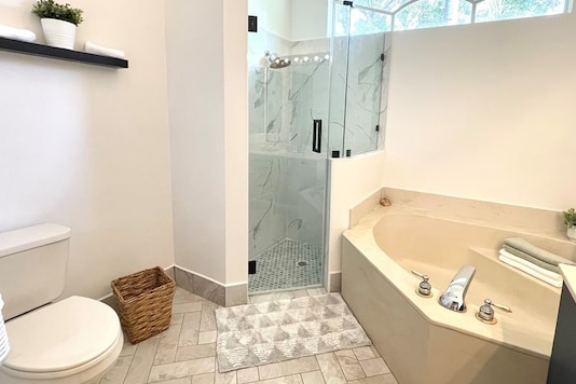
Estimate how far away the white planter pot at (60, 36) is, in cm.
147.1
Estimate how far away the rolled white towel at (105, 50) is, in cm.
167.0
